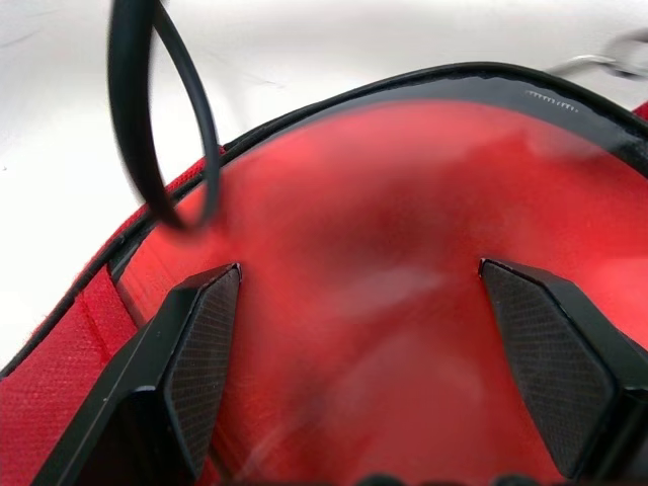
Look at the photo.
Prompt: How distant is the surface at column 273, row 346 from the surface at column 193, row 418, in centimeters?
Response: 3.0

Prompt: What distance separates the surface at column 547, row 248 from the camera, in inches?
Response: 4.1

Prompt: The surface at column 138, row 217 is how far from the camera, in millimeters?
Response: 106

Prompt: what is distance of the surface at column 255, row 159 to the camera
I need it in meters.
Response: 0.114

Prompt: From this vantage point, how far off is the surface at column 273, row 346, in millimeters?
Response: 95

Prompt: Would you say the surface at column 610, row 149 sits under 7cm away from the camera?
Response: no

